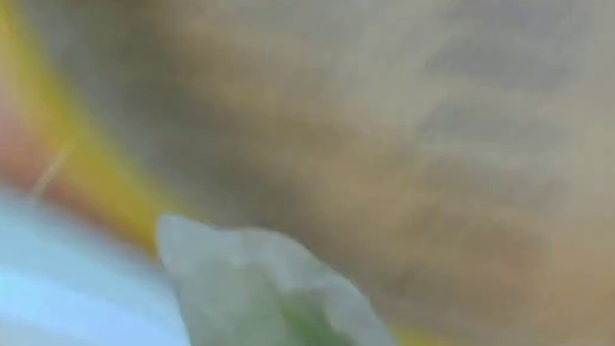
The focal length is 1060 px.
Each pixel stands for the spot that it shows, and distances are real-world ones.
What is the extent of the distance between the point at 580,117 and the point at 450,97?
0.093 feet

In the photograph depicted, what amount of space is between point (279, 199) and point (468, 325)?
51 mm

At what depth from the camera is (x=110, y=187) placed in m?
0.203

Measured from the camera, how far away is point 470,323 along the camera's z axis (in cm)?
24.1

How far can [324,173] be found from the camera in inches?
9.47

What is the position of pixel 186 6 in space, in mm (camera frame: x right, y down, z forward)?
(-28, -38, 242)

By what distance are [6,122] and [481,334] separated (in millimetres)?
132

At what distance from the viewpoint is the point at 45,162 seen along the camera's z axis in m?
0.273

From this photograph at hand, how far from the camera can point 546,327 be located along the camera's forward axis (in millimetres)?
238

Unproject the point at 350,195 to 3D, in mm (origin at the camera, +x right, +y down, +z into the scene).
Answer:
(10, 5, 240)

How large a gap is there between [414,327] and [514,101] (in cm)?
5.6

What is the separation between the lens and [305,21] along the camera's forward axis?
0.241 m

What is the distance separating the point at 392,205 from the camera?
23.9 centimetres

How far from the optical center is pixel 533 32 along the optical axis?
0.237 m

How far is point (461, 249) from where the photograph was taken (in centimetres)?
23.9

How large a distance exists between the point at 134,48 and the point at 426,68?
0.066 m

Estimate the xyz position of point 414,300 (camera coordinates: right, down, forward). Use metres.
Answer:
(0.024, 0.029, 0.242)

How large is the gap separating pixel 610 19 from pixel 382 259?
73 mm
